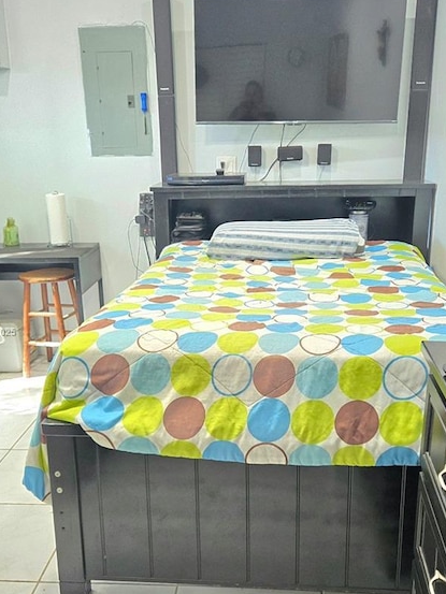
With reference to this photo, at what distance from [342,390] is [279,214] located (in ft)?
6.48

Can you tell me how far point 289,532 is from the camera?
1.77 m

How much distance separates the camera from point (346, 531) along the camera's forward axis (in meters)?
1.75

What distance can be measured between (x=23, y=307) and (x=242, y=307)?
2.20 meters

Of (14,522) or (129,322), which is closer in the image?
(129,322)

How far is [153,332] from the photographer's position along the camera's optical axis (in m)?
1.81

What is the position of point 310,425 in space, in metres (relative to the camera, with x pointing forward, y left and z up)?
(1.67, -0.22, -0.33)

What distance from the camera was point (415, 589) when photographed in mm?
1492

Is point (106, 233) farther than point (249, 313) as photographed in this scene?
Yes

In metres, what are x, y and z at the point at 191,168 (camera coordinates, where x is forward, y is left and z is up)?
(3.71, 0.18, 0.72)

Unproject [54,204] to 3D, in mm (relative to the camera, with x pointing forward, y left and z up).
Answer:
(3641, 933, 508)

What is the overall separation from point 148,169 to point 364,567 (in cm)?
258

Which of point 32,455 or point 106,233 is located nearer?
point 32,455

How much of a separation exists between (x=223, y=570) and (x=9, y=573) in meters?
0.71

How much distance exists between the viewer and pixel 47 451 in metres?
1.77

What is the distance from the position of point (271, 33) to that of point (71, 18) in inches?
42.7

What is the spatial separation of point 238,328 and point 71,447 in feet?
1.84

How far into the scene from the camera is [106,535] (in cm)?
182

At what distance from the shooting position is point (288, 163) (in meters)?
3.64

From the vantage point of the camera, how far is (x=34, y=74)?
12.0 ft

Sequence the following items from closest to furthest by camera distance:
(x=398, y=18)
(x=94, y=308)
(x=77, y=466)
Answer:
(x=77, y=466)
(x=398, y=18)
(x=94, y=308)

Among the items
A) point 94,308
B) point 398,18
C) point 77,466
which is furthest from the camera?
point 94,308

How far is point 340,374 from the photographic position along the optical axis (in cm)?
166
